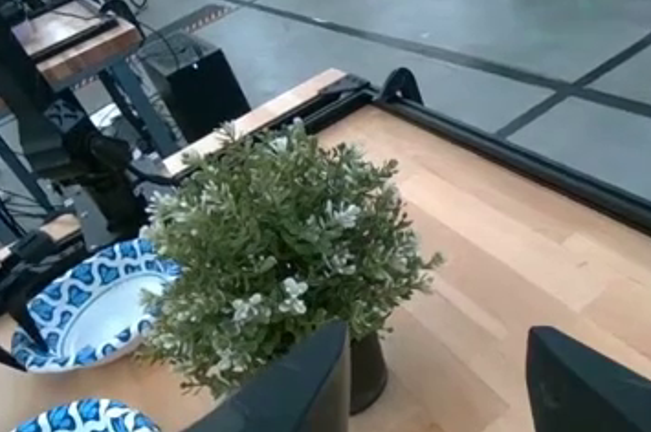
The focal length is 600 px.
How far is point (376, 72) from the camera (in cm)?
286.3
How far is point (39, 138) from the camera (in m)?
0.658
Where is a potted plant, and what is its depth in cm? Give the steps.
Location: (286, 253)
Opposite edges: (150, 218), (392, 316)
Apparent size = sqrt((392 - 150)^2 + (316 - 218)^2) = 261 px
Physical size: about 15.2 cm
Distance = focal length * physical size / apparent size = 600 * 15.2 / 261 = 34.9 cm
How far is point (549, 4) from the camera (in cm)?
295.2
